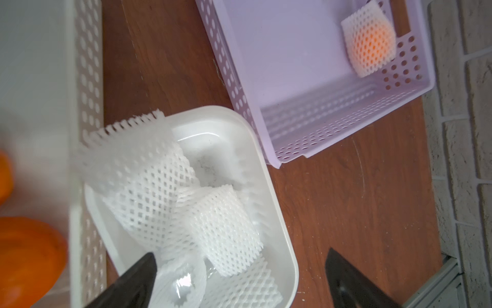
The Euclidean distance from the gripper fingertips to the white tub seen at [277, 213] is 11.4 centimetres.
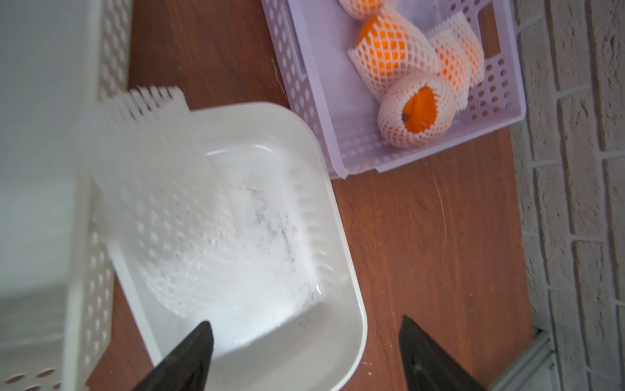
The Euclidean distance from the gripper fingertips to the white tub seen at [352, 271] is 12.0 centimetres.
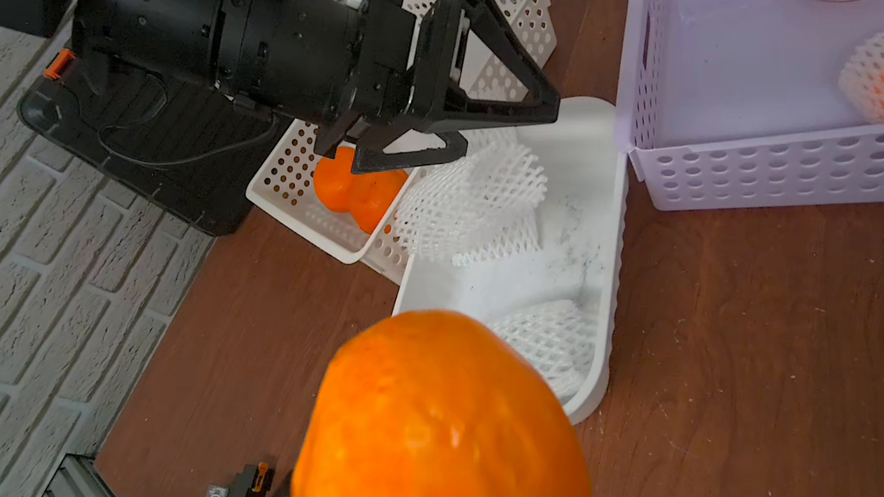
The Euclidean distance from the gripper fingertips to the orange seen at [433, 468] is 3.8 centimetres.
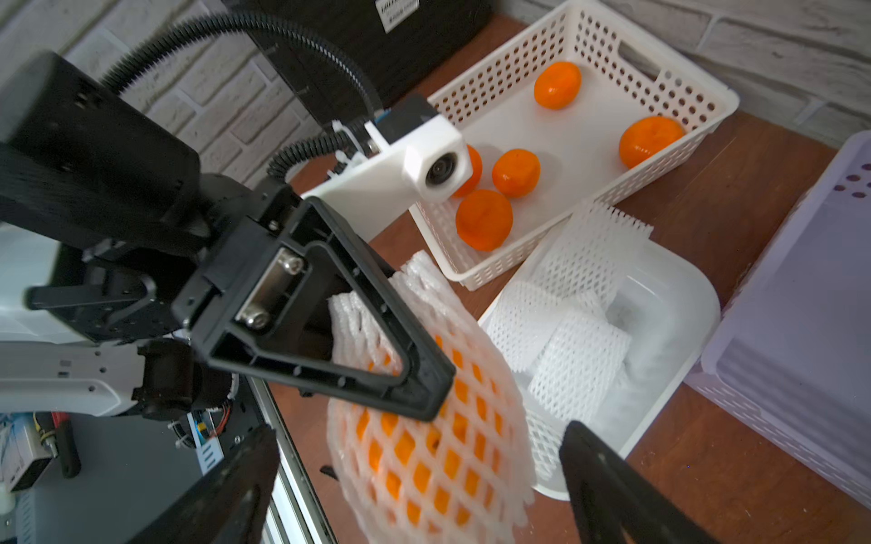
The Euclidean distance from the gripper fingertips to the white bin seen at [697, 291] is 31.8 centimetres.
